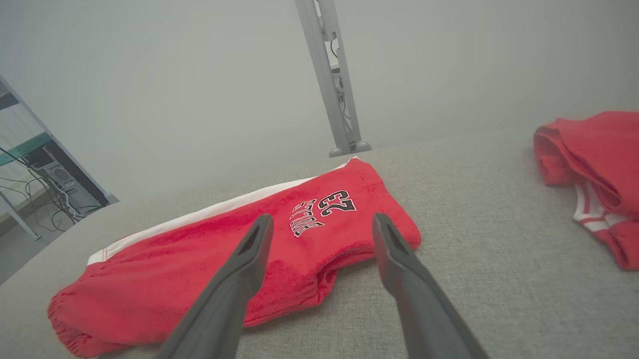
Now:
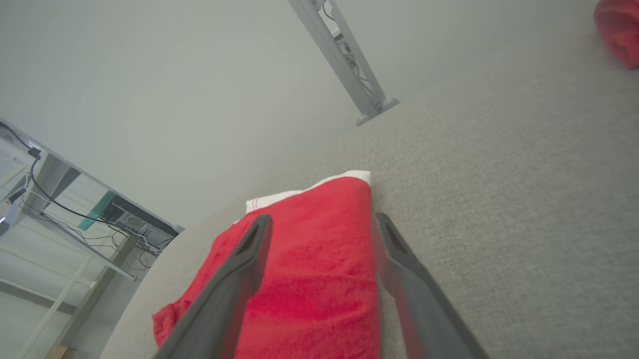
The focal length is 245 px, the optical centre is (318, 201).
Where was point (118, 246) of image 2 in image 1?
[30, 196]
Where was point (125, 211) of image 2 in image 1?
[54, 160]
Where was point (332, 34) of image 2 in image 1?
[331, 66]
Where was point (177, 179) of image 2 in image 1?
[129, 146]
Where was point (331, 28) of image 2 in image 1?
[331, 60]
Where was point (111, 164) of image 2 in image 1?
[59, 106]
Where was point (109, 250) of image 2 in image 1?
[18, 196]
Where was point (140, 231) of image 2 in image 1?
[64, 187]
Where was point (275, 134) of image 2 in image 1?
[250, 136]
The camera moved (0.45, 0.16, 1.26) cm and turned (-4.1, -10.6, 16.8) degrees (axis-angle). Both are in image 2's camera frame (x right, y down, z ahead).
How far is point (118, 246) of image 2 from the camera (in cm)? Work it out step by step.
Match in image 1: (30, 196)
Lens distortion: too large to triangulate
Estimated depth ≈ 203.9 cm
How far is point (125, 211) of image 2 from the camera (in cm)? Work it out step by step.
Match in image 1: (54, 160)
Lens distortion: too large to triangulate
Estimated depth ≈ 152.4 cm
